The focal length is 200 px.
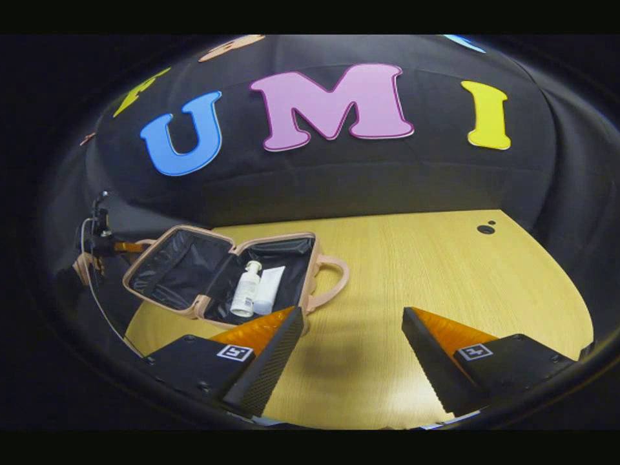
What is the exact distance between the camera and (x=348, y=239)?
52.3 cm

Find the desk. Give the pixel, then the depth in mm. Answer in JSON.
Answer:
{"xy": [424, 270], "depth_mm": 356}

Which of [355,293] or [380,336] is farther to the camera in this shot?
[355,293]

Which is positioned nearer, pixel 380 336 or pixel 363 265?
pixel 380 336

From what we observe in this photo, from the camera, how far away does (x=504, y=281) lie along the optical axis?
240 mm

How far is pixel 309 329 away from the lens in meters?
0.31

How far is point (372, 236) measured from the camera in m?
0.51

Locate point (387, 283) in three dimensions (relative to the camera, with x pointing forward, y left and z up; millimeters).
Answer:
(359, -152, -115)

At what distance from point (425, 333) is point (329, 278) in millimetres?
337

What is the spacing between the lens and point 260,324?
115 millimetres

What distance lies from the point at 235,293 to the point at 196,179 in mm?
436

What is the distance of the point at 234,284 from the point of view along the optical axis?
47.0 centimetres

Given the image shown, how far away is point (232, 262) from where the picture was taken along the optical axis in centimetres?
48.0

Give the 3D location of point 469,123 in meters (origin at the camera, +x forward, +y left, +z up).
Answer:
(0.287, -0.389, 0.356)

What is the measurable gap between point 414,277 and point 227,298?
443 mm

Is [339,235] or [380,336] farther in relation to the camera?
[339,235]

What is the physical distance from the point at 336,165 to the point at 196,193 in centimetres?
49.2

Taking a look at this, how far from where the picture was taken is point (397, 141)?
1.315 feet

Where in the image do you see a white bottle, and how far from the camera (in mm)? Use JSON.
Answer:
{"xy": [246, 288], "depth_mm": 416}

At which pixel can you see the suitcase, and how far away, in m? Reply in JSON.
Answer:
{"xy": [217, 274], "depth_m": 0.440}
